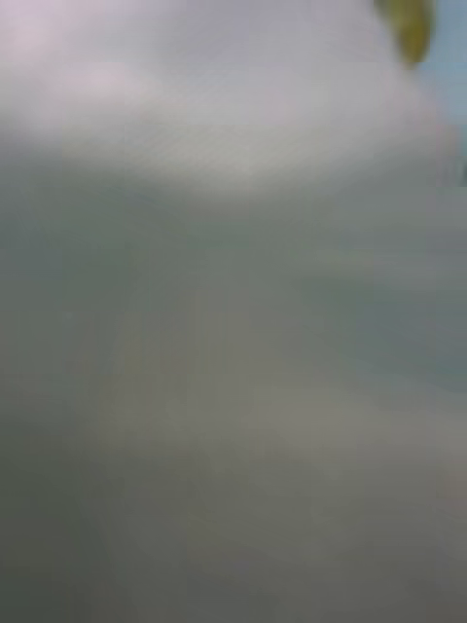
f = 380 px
Camera-to-spot at (369, 615) range? Measure in m. Format: JSON
=> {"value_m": 0.267}
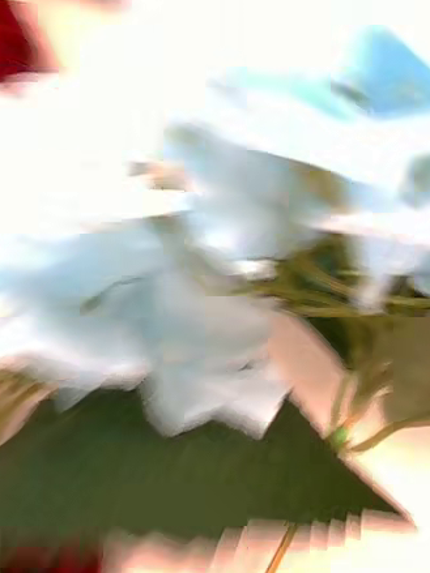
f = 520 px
Camera-to-spot at (387, 556) range? Measure in m. Format: JSON
=> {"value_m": 0.170}
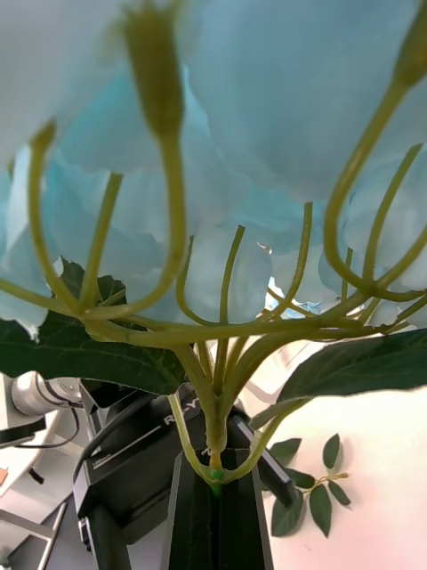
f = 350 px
Camera-to-spot at (101, 479) range? Measure in m. Format: JSON
=> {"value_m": 0.203}
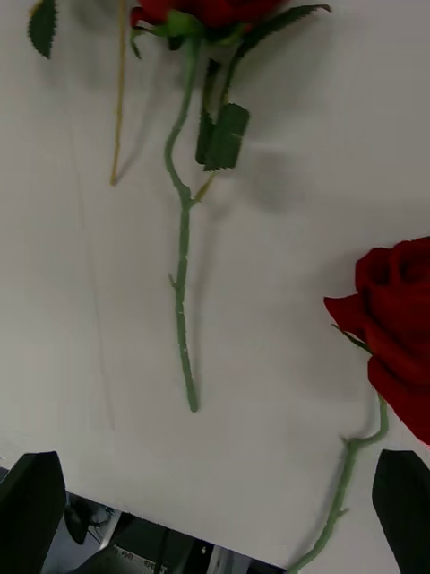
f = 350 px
Camera-to-spot at (108, 304) range? Measure in m. Format: JSON
=> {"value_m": 0.279}
